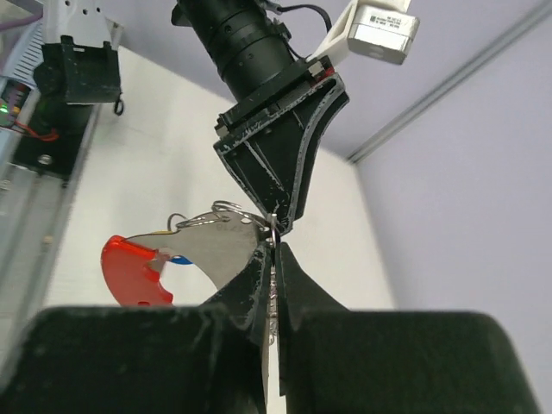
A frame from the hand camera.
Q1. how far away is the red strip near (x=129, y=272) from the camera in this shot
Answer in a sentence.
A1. Its depth is about 15 centimeters.

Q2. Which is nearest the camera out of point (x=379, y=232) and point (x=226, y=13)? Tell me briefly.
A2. Point (x=226, y=13), I think.

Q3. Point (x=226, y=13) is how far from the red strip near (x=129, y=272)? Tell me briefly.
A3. Close to 19 centimeters.

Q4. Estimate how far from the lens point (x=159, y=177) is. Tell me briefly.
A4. Maybe 56 centimeters.

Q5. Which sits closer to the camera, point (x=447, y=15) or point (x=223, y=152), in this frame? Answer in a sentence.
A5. Point (x=223, y=152) is closer to the camera.

